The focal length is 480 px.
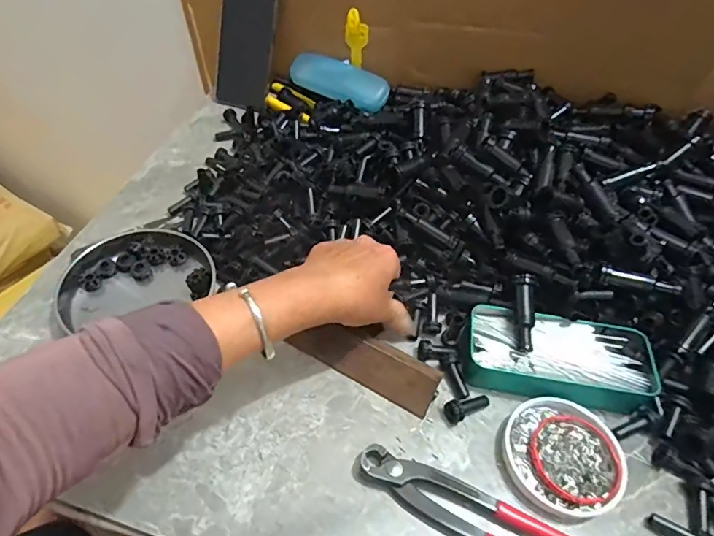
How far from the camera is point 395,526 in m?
0.355

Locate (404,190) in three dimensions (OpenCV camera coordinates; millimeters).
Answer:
(52, -86, 538)

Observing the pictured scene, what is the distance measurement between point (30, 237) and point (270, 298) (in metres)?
1.081

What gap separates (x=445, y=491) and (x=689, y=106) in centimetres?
57.8

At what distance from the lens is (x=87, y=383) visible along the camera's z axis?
0.244 meters

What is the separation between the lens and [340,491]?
14.54 inches

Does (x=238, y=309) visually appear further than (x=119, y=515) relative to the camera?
No

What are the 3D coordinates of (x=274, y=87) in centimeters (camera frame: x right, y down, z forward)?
(-12.7, -27.6, 73.1)

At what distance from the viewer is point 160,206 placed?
0.566 meters

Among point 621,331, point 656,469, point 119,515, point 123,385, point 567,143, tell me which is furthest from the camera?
point 567,143

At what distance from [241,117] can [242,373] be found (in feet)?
1.338

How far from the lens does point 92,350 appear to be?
25.4 centimetres

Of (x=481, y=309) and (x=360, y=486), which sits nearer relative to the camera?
(x=360, y=486)

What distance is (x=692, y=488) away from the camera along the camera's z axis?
1.273 feet

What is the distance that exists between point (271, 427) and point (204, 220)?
0.824 feet

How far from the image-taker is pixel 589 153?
0.555 m

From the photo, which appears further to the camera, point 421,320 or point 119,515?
point 421,320

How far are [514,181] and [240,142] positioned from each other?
34.8 centimetres

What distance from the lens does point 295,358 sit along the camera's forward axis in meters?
0.442

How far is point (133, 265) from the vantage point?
19.15 inches

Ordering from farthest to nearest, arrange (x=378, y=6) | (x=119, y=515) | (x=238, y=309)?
(x=378, y=6) > (x=119, y=515) > (x=238, y=309)

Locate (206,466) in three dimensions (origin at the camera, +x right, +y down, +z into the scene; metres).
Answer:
(-0.119, 0.155, 0.373)

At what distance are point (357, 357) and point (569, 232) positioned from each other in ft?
0.753
